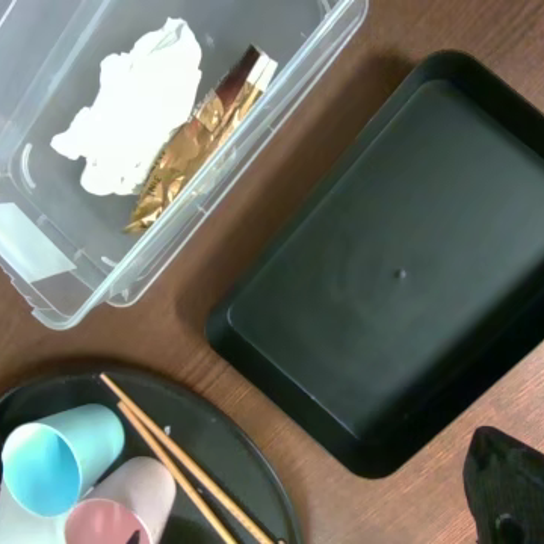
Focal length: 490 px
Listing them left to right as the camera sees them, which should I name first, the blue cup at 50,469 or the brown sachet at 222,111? the blue cup
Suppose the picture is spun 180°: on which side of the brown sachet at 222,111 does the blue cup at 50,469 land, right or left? right
